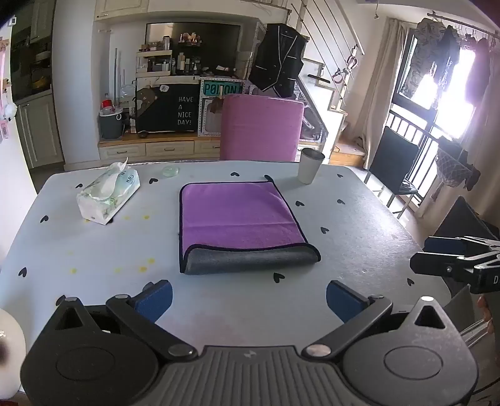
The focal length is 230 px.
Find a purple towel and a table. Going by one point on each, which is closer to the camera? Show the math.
Purple towel: at (237, 215), depth ≈ 58.8 cm
Table: at (94, 250), depth ≈ 43.6 cm
Comparison: 43.6 < 58.8
Closer: table
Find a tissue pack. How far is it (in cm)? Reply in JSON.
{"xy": [108, 195], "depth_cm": 48.2}
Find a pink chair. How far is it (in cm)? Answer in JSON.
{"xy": [261, 128], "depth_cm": 197.4}
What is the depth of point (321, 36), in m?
1.600
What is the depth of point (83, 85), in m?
1.397
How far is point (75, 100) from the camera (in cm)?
145.7
